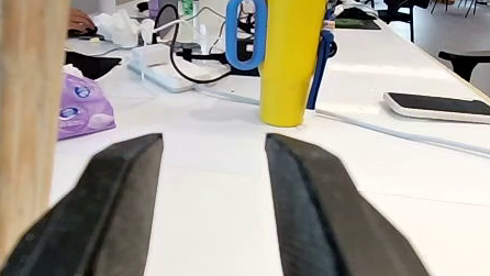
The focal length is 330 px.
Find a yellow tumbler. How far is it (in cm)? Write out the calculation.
Location: (293, 37)
Opposite edges: (227, 30), (317, 51)
Apparent size = √((317 − 227)² + (51 − 30)²) = 92 px
Actual size ≈ 11.4 cm
Depth = focal length × actual size ÷ apparent size = 330 × 11.4 ÷ 92 = 40.9 cm
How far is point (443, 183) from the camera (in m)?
0.33
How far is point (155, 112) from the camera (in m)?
0.47
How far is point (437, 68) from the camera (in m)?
0.62
